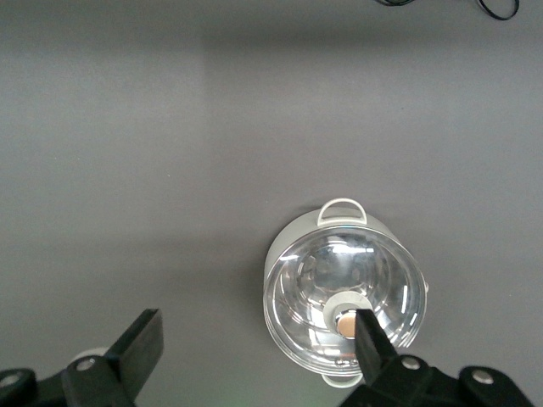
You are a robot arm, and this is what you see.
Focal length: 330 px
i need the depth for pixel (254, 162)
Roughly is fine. Roughly 58 cm.
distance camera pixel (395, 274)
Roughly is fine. Depth: 52 cm.
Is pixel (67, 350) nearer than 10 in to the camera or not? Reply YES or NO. NO
